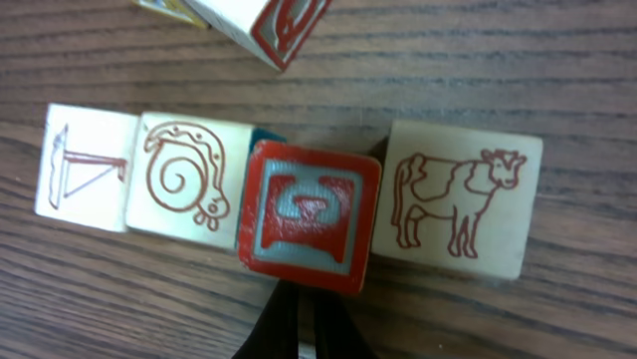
(1) If this photo were flipped left-to-right, on which side would the snail cube located at (191, 149) appear, right or left?
Solution: right
(2) In a horizontally flipped copy of this photo, which side would the cow cube located at (461, 176) be on compared with the snail cube located at (191, 149), left or right?
Solution: left
